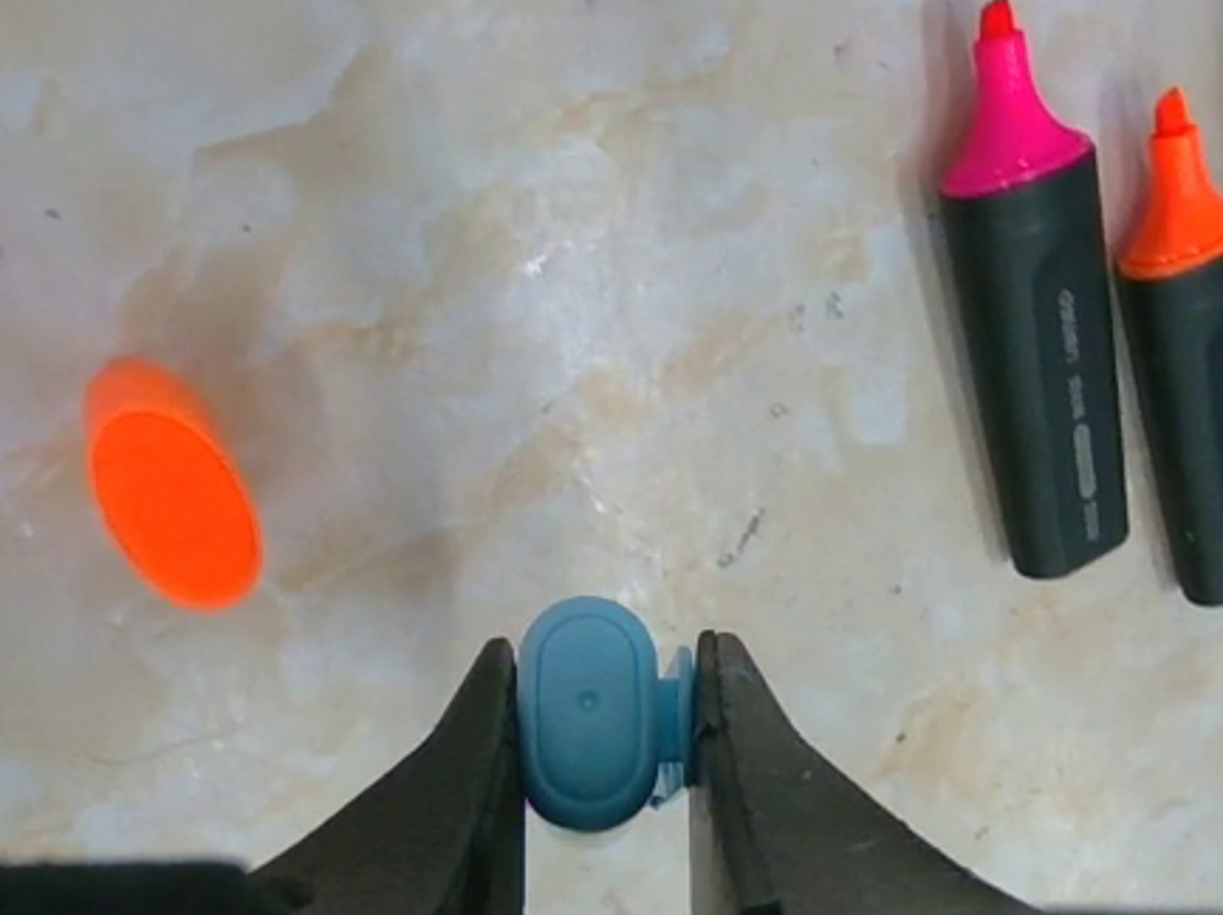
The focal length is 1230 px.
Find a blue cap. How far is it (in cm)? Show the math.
Location: (605, 715)
Edges: (605, 600), (605, 828)
Apparent size = 828 - 600 = 228 px
Physical size ~ 2.3 cm
Distance from the camera = focal length * physical size / apparent size = 1230 * 2.3 / 228 = 12.4 cm
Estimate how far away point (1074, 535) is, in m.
0.22
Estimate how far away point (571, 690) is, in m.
0.12
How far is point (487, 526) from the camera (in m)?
0.19
